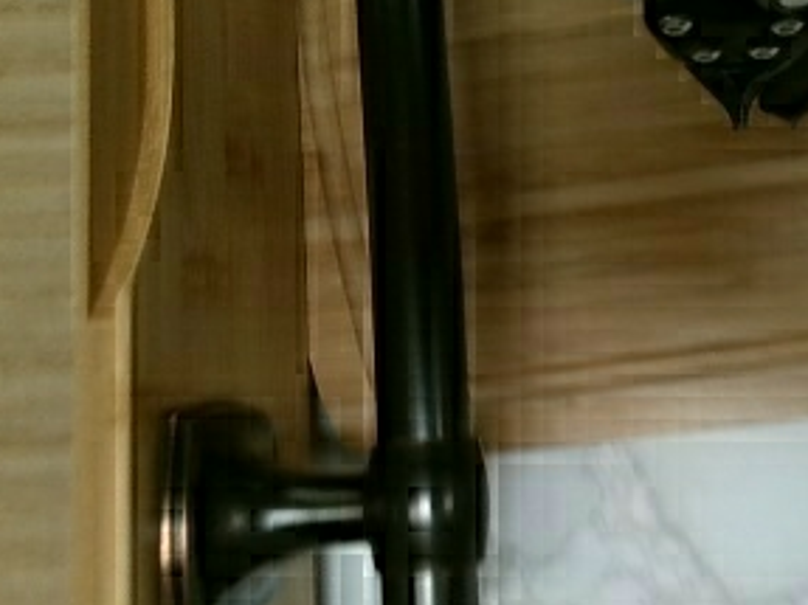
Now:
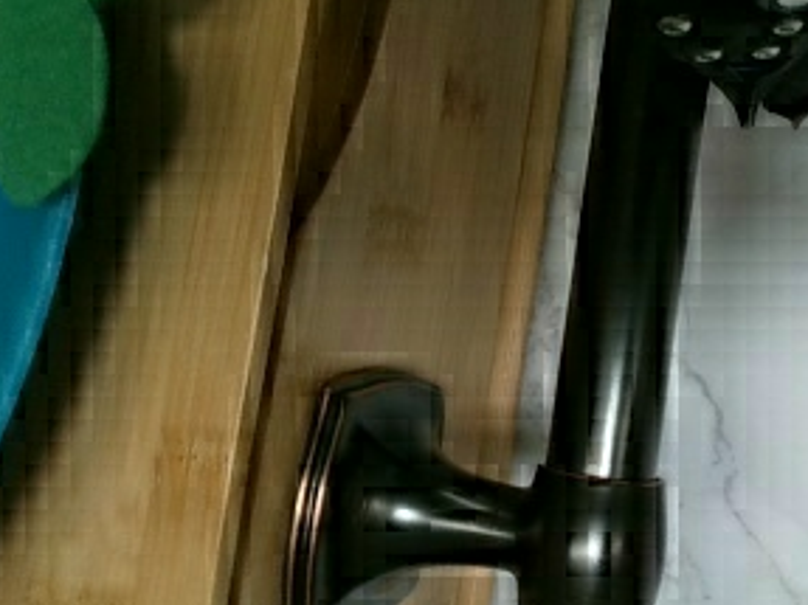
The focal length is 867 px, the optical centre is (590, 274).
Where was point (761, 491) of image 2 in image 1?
out of view
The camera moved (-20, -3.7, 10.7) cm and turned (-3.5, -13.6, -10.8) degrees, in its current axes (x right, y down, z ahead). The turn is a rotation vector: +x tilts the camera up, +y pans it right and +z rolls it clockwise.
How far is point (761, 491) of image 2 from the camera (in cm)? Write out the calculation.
Match in image 1: out of view, so can't triangulate
Estimated depth ≈ 23.1 cm
